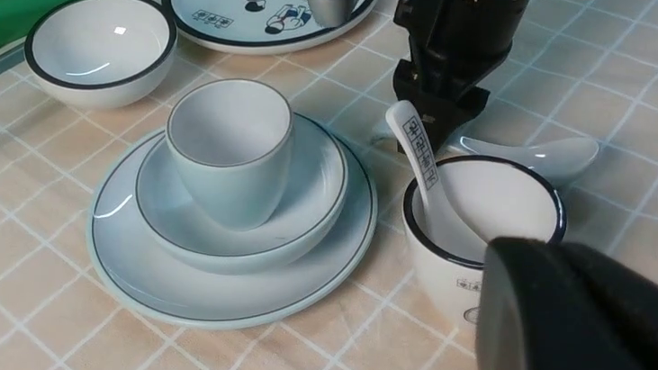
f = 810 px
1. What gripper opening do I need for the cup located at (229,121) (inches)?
2.7
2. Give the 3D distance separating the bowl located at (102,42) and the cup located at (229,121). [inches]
7.5
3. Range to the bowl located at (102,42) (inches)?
25.3
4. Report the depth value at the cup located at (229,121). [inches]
19.4
